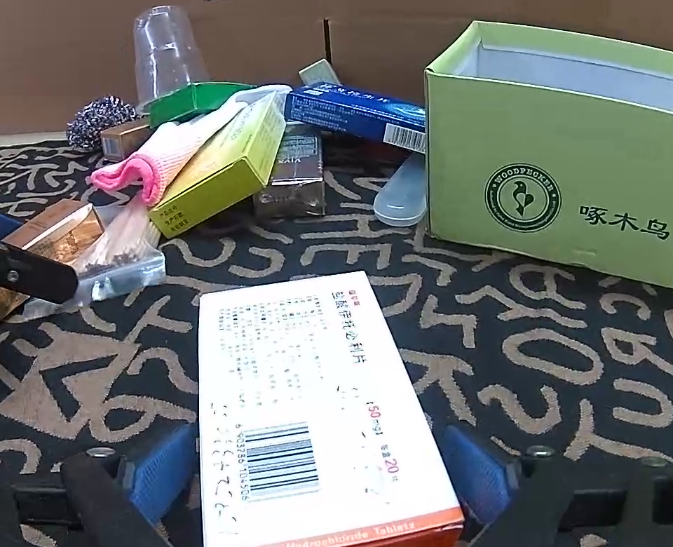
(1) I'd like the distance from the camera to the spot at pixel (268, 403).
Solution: Approx. 138 mm
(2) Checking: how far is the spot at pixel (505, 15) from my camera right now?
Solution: Approx. 333 mm
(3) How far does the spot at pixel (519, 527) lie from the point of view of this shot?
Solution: Approx. 66 mm
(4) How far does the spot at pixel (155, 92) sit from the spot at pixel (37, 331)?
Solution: Approx. 223 mm
